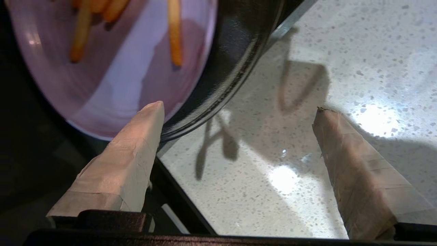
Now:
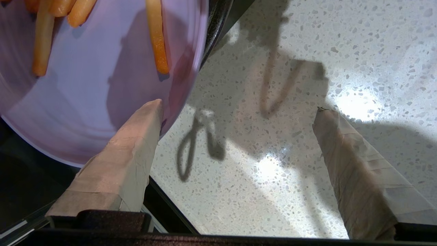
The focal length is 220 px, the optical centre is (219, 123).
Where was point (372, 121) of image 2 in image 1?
[396, 139]
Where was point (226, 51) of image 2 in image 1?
[257, 71]
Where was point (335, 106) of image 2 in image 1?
[359, 124]
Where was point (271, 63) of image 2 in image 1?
[300, 83]
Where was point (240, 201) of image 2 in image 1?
[264, 211]
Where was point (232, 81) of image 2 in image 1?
[262, 98]
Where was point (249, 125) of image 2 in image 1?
[276, 139]
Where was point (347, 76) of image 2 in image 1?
[371, 97]
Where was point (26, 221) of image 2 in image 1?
hidden
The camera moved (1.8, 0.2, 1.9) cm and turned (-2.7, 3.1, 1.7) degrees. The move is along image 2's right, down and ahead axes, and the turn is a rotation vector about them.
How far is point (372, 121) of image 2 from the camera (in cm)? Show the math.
Same point in image 1: (396, 139)
Lens distortion: small
Corrected for the turn = (396, 139) rotated by (2.7, -3.1, -1.7) degrees = (377, 123)
Shift in x = 377 - 372 = 5 px, too small to triangulate
Estimated depth ≈ 17.6 cm
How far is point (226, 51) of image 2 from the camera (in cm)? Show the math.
Same point in image 1: (257, 71)
Lens distortion: small
Corrected for the turn = (257, 71) rotated by (2.7, -3.1, -1.7) degrees = (244, 59)
Shift in x = 244 - 226 = 18 px
Pixels from centre = 244 - 219 = 25 px
Depth = (focal length * move right - pixels from centre * move ahead) / shift = (220 * 1.8 - 25 * 1.9) / 18 = (396 - 47.5) / 18 = 348.5 / 18 = 19.4 cm
